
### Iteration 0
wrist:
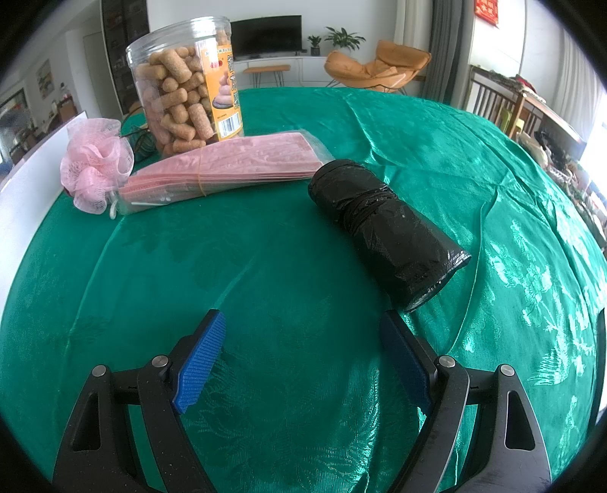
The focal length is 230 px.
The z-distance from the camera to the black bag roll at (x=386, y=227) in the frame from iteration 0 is 11 centimeters.

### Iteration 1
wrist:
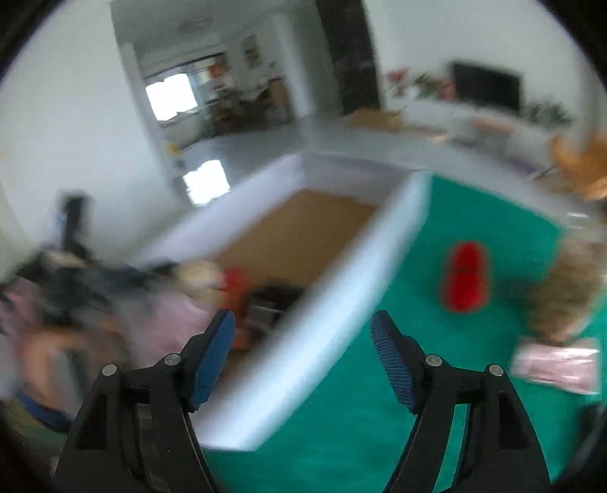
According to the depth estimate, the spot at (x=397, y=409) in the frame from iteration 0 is 9 centimeters from the camera.
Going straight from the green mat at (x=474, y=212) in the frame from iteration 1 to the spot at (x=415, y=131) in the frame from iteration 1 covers 252 centimeters.
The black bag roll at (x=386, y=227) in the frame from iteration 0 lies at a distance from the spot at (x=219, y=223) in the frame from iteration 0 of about 11 centimeters.
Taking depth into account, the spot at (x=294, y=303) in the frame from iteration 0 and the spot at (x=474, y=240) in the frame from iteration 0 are 15 centimeters apart.
